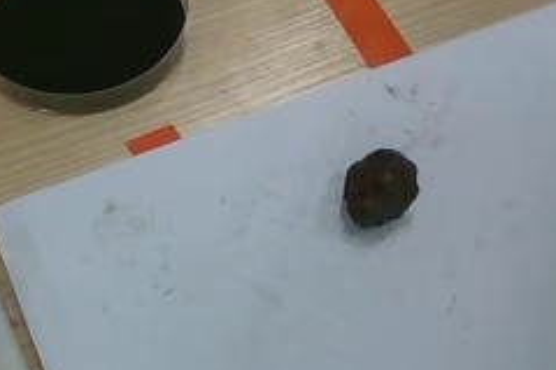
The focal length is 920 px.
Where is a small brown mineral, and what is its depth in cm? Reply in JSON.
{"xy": [382, 185], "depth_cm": 31.6}
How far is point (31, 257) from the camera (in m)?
0.318
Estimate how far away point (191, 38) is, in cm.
36.8
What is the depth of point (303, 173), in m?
0.338
